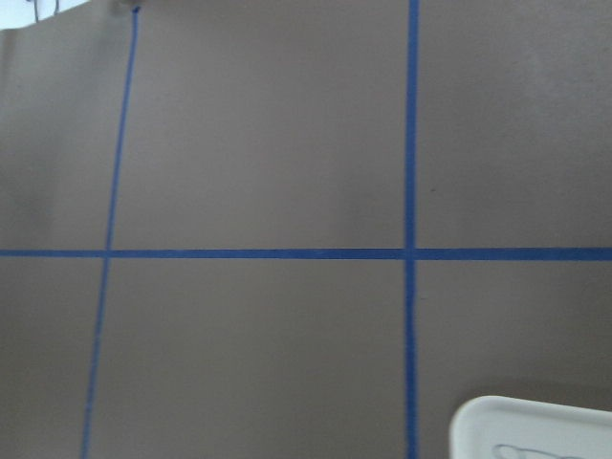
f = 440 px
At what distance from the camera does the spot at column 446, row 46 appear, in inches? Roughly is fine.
approximately 16 in
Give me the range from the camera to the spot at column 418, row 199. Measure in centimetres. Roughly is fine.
approximately 40 cm
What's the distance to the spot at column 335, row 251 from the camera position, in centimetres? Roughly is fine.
approximately 42 cm
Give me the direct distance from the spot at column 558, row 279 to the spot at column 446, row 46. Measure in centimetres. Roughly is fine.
approximately 23 cm
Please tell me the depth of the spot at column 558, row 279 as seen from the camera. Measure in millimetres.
approximately 333 mm
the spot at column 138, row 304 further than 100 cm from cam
nope
